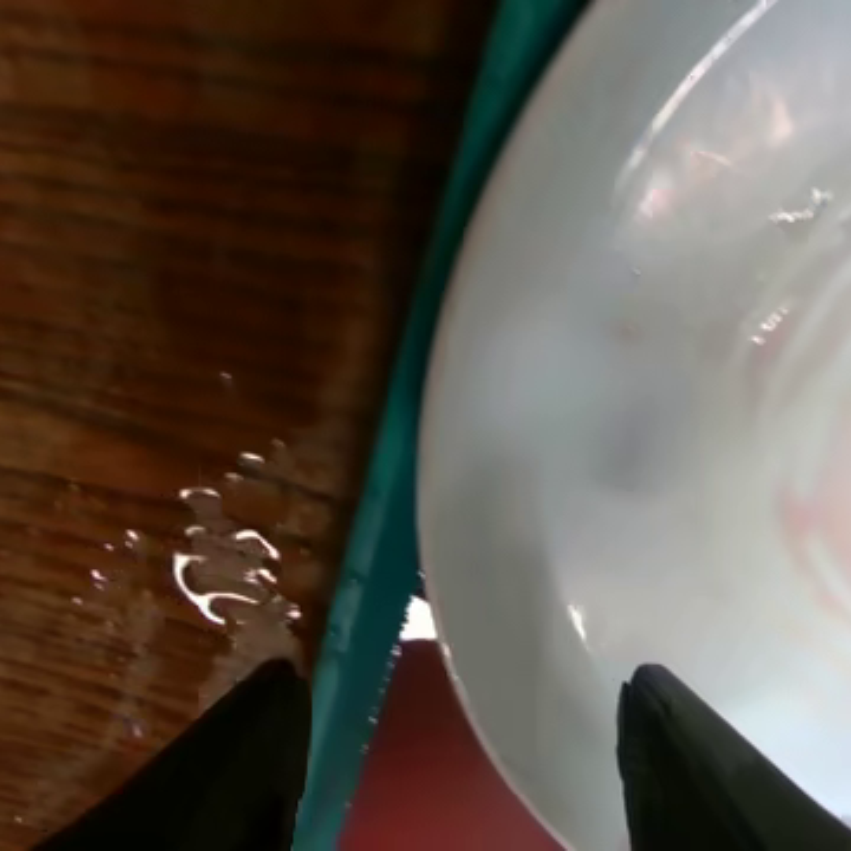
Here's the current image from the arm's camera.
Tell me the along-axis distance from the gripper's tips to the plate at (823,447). about 26 millimetres
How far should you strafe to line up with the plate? 52 millimetres to the right
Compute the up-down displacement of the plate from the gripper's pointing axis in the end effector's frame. 22 millimetres up
